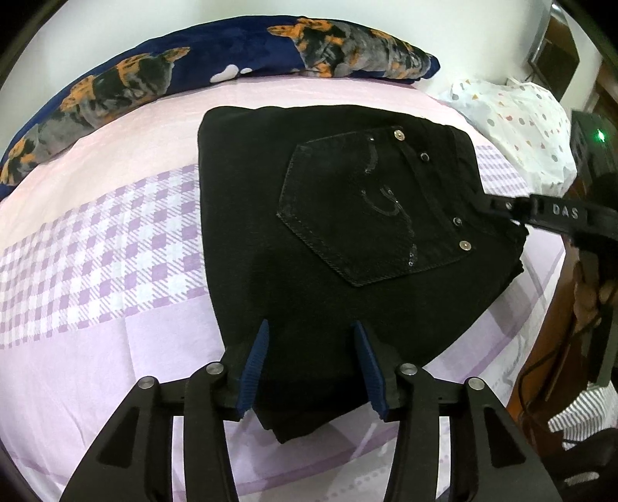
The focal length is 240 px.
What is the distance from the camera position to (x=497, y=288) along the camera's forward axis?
14.6cm

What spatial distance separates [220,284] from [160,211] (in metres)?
0.10

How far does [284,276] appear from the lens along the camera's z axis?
13.1 cm

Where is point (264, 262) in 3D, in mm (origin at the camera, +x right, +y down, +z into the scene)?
(-26, 1, 132)

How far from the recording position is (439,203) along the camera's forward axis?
0.17 meters

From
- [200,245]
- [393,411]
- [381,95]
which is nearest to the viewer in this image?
[393,411]

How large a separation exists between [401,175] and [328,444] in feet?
0.65

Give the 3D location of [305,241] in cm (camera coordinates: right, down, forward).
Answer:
(-0.3, -1.1, 14.1)

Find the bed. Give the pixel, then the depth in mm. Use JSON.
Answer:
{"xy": [116, 239], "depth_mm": 150}

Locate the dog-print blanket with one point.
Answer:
(193, 66)

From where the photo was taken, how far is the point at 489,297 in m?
0.14

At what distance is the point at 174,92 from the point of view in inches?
10.86

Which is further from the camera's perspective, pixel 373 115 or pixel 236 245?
pixel 373 115

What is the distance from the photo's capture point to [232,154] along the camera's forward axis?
0.16 m

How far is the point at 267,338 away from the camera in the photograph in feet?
0.36

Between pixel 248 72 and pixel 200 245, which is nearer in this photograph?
pixel 200 245

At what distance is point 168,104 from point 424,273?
40.8 cm

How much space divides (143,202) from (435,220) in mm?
248

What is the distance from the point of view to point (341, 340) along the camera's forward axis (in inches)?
4.76
